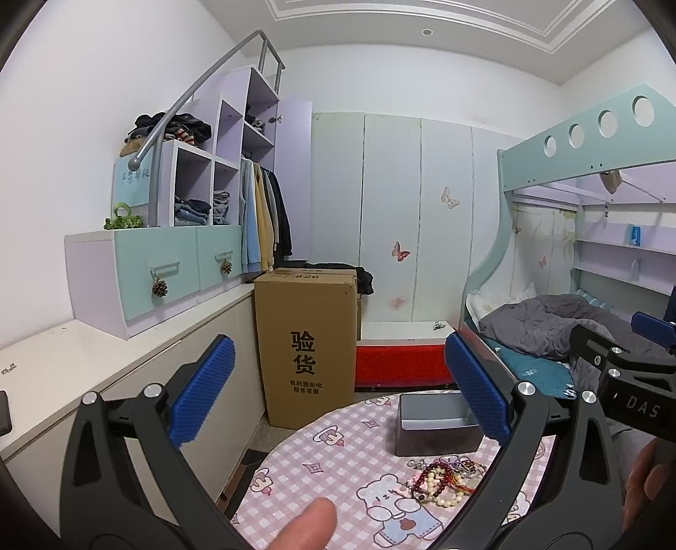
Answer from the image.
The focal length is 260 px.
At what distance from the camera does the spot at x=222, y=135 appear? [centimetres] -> Around 112.2 centimetres.
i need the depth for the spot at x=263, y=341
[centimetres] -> Around 110.8 centimetres.
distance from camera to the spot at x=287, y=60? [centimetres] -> Around 158.4 centimetres.
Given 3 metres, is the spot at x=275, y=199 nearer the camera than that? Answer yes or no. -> Yes.
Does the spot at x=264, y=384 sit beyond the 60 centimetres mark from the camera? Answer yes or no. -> Yes.
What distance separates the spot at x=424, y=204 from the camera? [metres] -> Around 1.661 metres.
